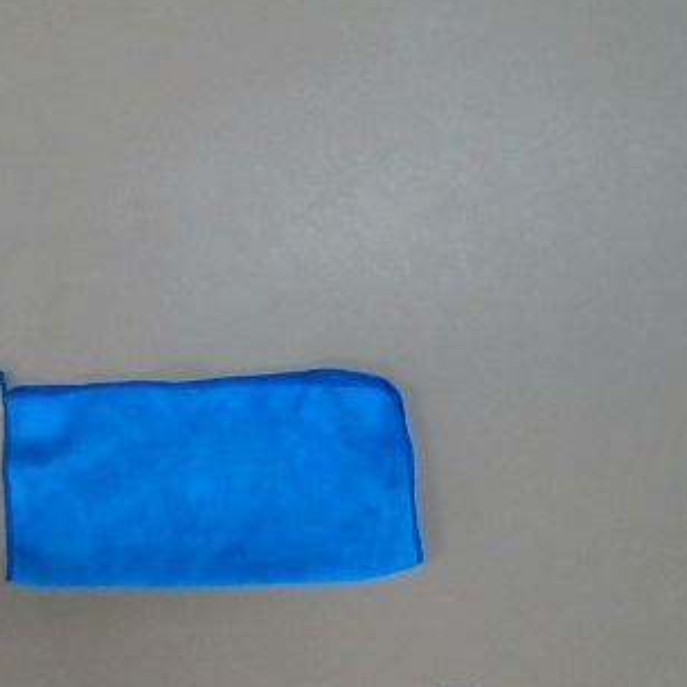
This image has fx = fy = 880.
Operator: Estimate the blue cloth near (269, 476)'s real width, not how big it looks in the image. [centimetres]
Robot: 14.6cm
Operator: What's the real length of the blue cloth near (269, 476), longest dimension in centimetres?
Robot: 29.0cm
